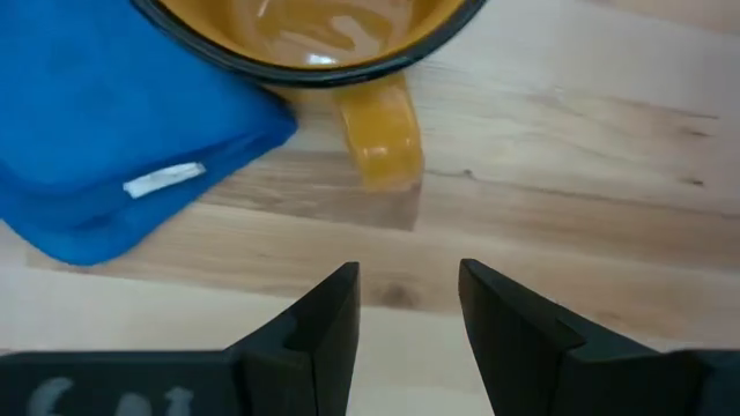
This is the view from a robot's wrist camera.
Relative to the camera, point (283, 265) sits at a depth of 0.193m.
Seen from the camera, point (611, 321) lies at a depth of 0.219m.
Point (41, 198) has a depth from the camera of 0.171m.
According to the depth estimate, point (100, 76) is 0.167m from the camera.
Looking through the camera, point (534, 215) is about 0.205m away.
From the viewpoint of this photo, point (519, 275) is 0.209m away.
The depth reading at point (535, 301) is 0.078m.
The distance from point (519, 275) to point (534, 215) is 0.034m.
